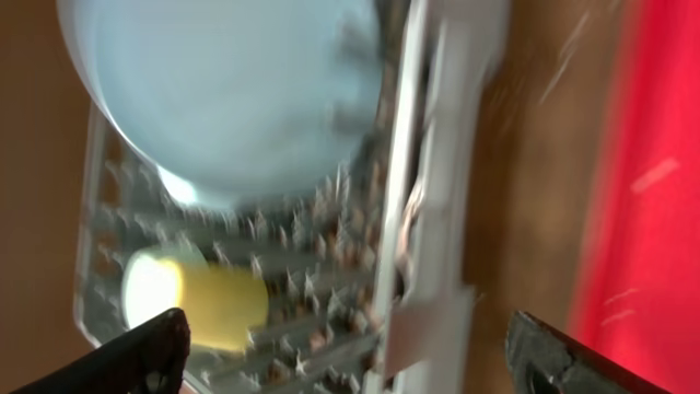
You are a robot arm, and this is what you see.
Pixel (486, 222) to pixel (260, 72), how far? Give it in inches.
7.1

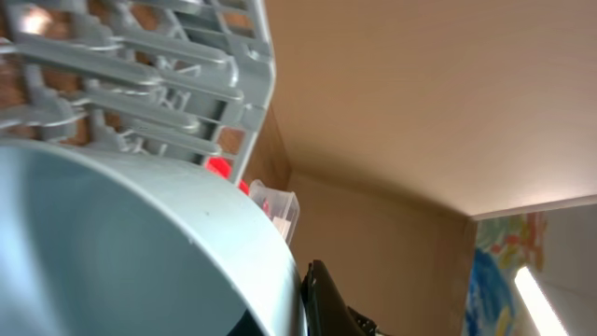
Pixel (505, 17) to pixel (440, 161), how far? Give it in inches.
17.3

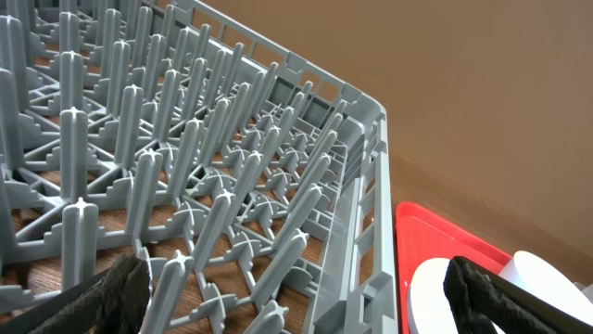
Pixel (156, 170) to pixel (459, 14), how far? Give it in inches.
19.8

